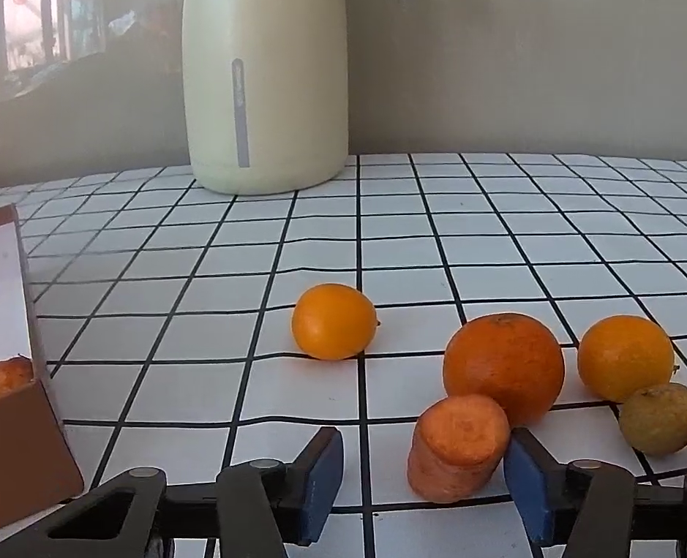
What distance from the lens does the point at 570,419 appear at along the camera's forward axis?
0.590 feet

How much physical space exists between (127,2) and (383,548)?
53.6 cm

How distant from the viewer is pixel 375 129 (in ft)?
1.707

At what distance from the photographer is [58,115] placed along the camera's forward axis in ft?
1.709

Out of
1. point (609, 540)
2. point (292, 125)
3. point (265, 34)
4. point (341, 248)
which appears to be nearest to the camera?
point (609, 540)

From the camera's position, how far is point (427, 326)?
243 mm

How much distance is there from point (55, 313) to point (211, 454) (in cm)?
15.3

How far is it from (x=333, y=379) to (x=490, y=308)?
0.289 ft

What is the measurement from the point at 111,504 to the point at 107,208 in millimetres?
374

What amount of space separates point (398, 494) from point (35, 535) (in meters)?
0.115

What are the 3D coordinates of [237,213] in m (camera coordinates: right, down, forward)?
(-0.076, -0.047, 0.384)

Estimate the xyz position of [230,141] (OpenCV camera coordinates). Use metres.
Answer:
(-0.085, -0.101, 0.389)

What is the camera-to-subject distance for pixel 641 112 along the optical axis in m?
0.496

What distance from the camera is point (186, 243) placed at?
342mm

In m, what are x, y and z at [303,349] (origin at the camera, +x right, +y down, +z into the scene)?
(-0.016, 0.028, 0.217)

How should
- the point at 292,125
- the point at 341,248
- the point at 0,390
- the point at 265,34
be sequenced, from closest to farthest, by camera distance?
the point at 0,390, the point at 341,248, the point at 265,34, the point at 292,125

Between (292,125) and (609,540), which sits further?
(292,125)

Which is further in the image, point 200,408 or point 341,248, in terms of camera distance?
point 341,248

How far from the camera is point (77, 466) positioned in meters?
0.159

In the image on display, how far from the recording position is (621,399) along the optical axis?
174 mm

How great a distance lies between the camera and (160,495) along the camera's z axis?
3.40 inches

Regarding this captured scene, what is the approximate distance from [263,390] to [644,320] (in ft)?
0.485

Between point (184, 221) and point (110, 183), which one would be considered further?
point (110, 183)
